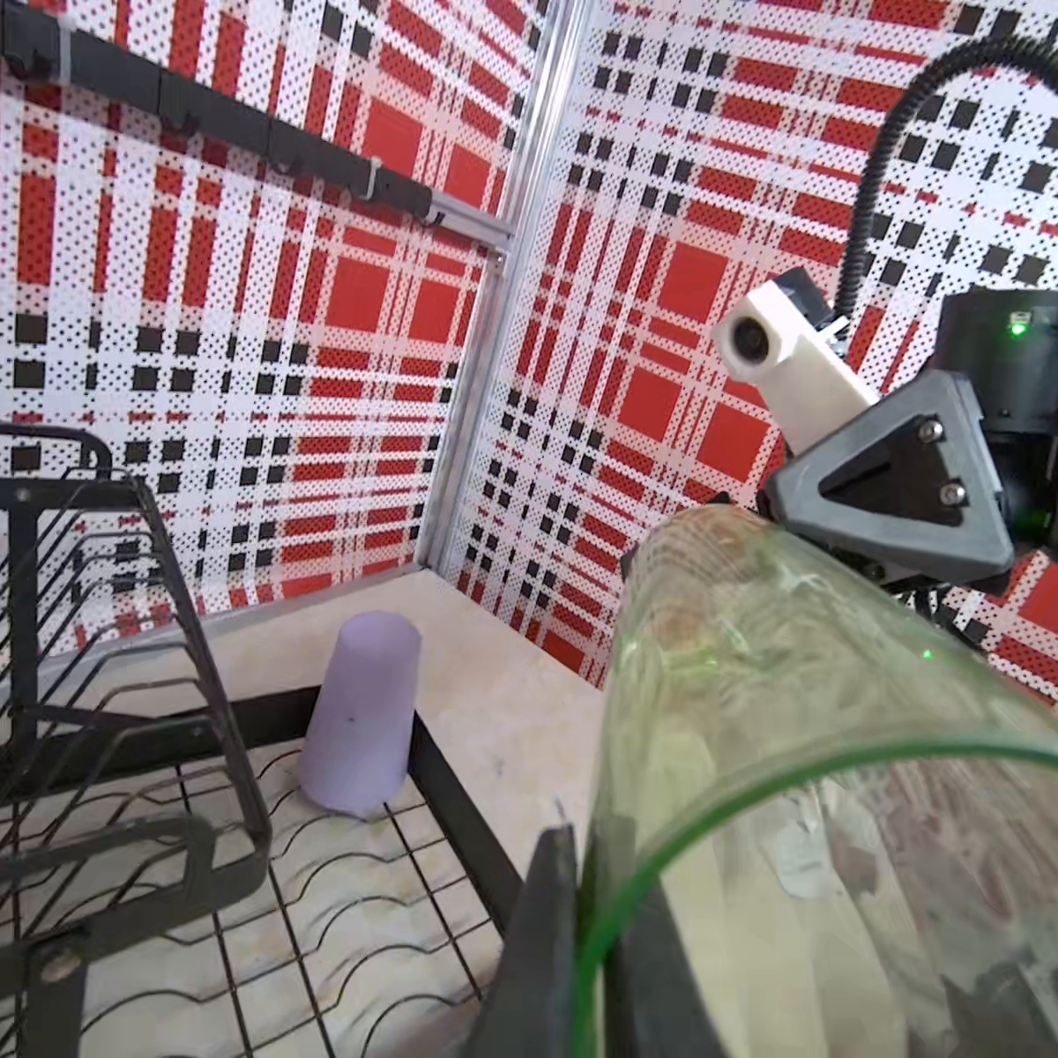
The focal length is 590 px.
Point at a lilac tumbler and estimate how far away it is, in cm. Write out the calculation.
Location: (352, 769)
Edges: (318, 699), (410, 724)
Apparent size = √((410 − 318)² + (724 − 699)²) = 95 px
Actual size ≈ 7.2 cm
Distance from the camera = focal length × actual size / apparent size = 590 × 7.2 / 95 = 44.7 cm
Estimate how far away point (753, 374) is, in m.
0.279
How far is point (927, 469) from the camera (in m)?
0.204
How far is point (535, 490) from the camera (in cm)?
84.5
